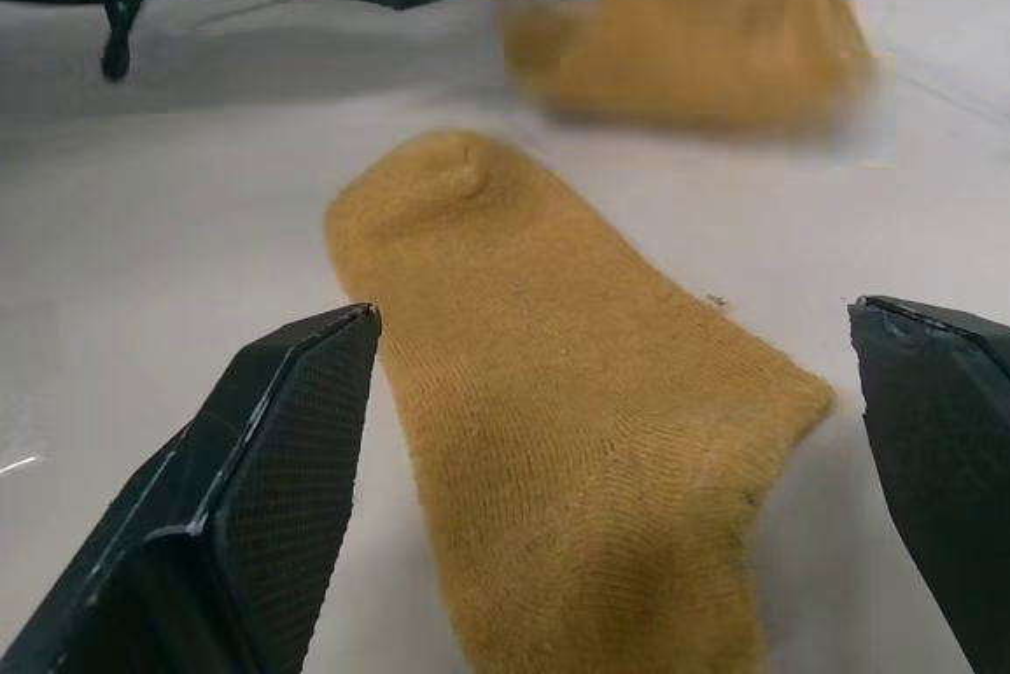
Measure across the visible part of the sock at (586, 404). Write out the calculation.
Physical size: about 8.4 cm
Endpoints: (414, 462), (766, 345)
Size in the image = sqrt((766 - 414)^2 + (462 - 345)^2) = 371 px
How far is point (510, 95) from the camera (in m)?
0.267
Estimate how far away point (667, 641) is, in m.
0.111
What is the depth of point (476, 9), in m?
0.338
